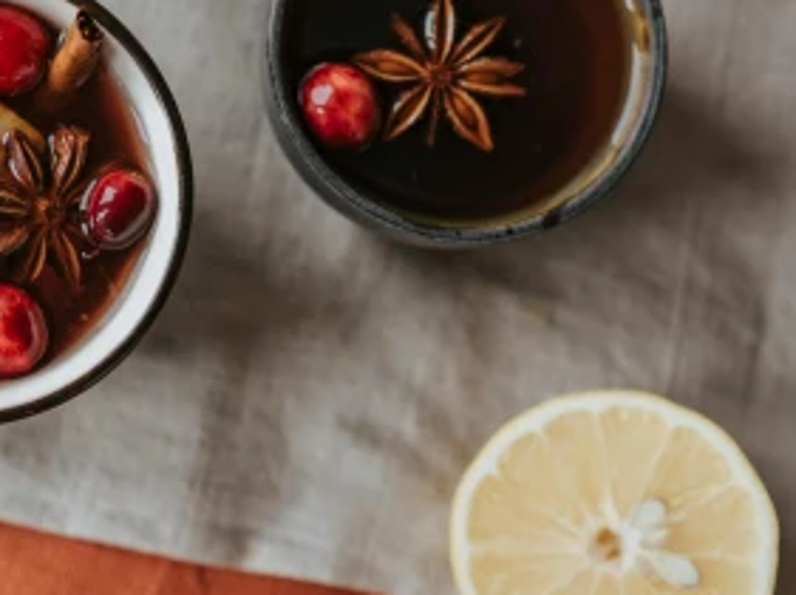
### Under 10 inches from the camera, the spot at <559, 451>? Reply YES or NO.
NO

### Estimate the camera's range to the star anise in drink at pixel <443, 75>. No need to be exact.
57 centimeters, roughly.

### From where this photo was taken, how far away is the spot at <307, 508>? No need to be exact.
Roughly 58 centimeters.

